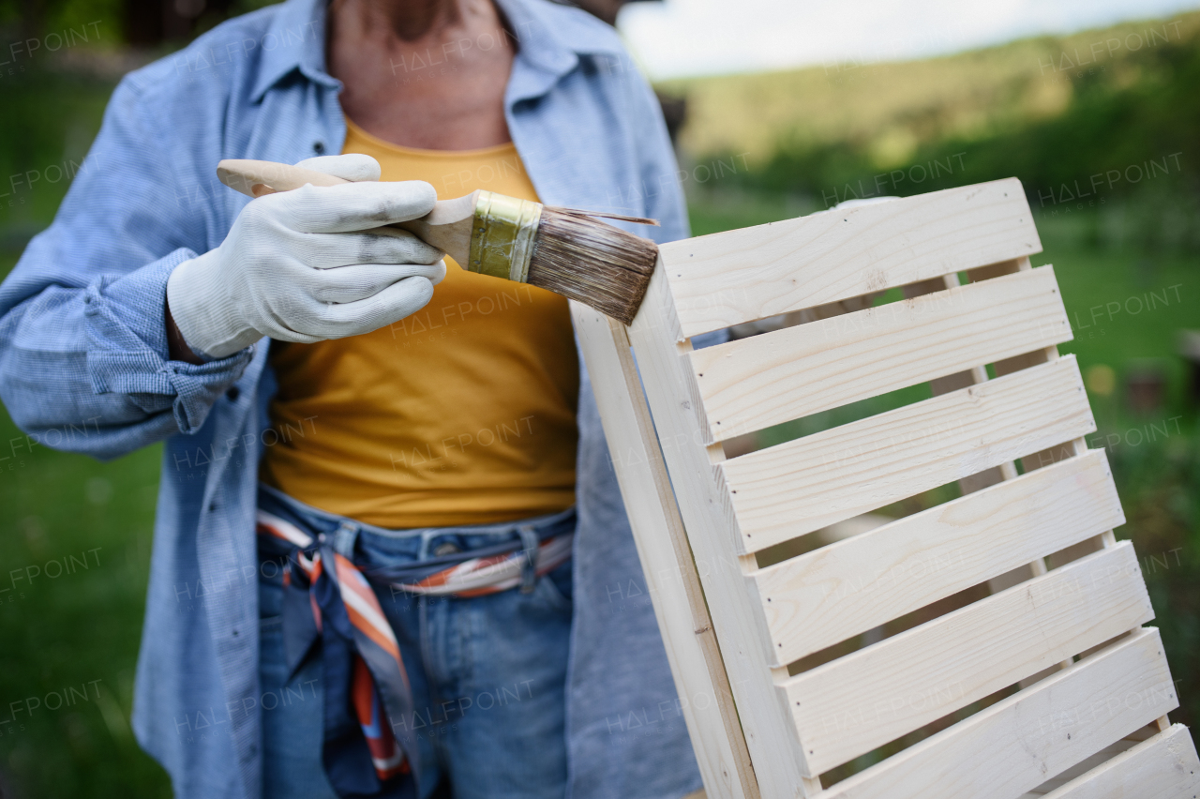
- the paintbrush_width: 50 millimetres
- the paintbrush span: 286 millimetres
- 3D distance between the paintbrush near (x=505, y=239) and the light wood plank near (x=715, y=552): 244 millimetres
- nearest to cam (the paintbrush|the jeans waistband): the paintbrush
